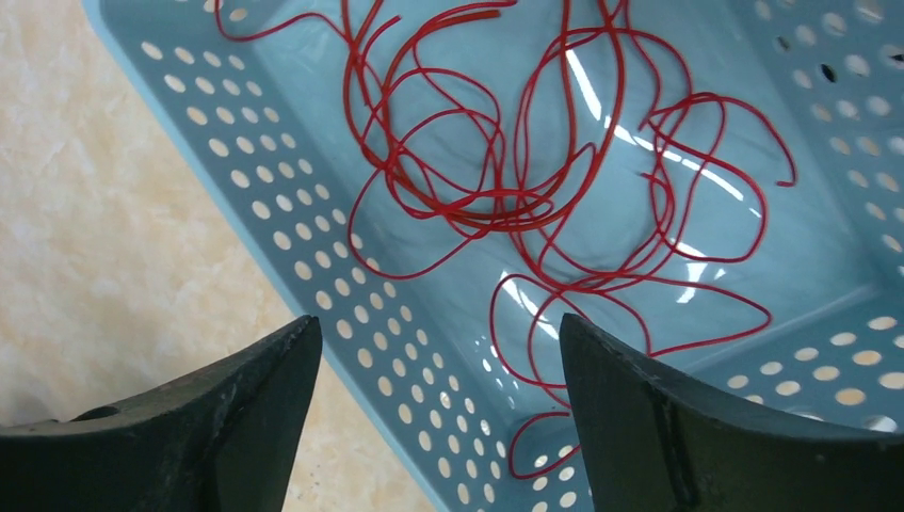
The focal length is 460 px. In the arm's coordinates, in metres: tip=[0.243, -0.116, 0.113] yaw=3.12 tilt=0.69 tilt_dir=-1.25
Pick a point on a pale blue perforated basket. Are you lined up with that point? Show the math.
Pale blue perforated basket: at (321, 213)
Going straight down, the gripper lands at: (492, 258)
Offset right in the picture ≈ -0.078 m
Offset up in the picture ≈ 0.023 m
Picture right, in the arm's axes = (cos(yaw), sin(yaw)) = (cos(3.12), sin(3.12)) = (-1.000, 0.022)
Picture up, in the arm's axes = (-sin(yaw), cos(yaw)) = (-0.022, -1.000)
Move = offset right × picture right + offset up × picture up = -0.078 × (-1.000, 0.022) + 0.023 × (-0.022, -1.000) = (0.077, -0.025) m
Target = tip + move = (0.243, -0.116) + (0.077, -0.025) = (0.320, -0.141) m
Distance to move = √(0.077² + (-0.025)²) = 0.081 m
Lined up (within 0.02 m)? 0.081 ≥ 0.02, so no
